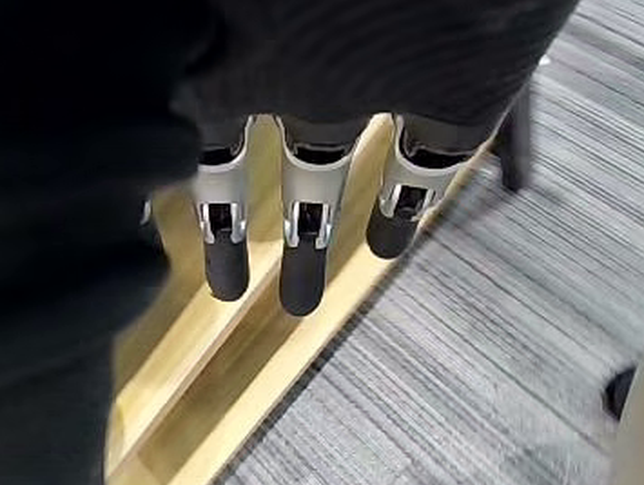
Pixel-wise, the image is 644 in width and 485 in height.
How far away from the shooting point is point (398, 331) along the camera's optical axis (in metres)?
0.560

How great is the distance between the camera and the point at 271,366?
0.494 m

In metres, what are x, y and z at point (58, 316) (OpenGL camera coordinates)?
(-0.024, -0.007, -0.047)

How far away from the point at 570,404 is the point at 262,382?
27.8 centimetres

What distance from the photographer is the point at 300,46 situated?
66 mm

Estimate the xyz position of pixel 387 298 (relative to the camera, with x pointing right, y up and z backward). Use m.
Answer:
(0.067, -0.060, -0.572)

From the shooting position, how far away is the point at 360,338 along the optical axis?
569 mm

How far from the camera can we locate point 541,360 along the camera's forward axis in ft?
1.684

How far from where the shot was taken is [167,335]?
0.340 meters

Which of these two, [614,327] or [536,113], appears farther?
[536,113]

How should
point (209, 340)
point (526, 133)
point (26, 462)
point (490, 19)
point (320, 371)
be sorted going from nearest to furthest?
1. point (26, 462)
2. point (490, 19)
3. point (209, 340)
4. point (526, 133)
5. point (320, 371)

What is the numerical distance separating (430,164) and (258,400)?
0.408m

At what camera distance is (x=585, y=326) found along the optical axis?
512mm

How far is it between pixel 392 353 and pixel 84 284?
20.70 inches

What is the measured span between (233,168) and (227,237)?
0.027m

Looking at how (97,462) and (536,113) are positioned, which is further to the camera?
(536,113)

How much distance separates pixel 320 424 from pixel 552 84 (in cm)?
41.0

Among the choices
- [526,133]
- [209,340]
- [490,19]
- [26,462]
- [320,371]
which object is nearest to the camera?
[26,462]

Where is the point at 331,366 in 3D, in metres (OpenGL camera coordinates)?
(0.010, -0.132, -0.571)

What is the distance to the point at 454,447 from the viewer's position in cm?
51.2

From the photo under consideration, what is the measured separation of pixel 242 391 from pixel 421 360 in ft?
0.599

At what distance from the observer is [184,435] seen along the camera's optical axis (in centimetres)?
49.5

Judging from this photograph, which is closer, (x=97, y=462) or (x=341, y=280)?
(x=97, y=462)
